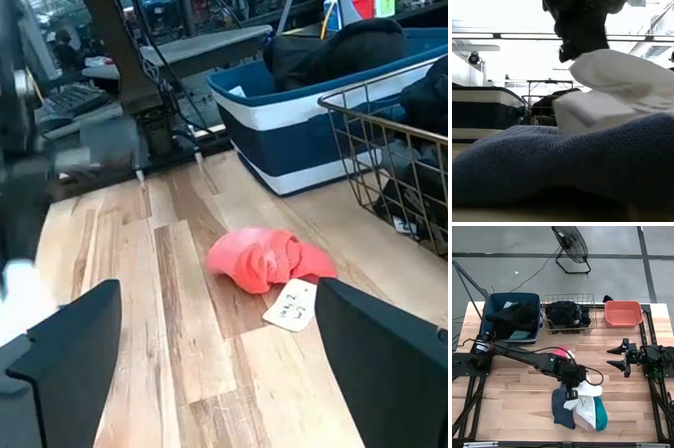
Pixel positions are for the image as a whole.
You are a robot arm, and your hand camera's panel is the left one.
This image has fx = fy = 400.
The horizontal offset in the image from the tool tip to the pink cloth at [270, 260] is 6.0 cm right.
Along the gripper's pointing direction, the pink cloth at [270, 260] lies ahead of the fingertips by 21.3 cm.
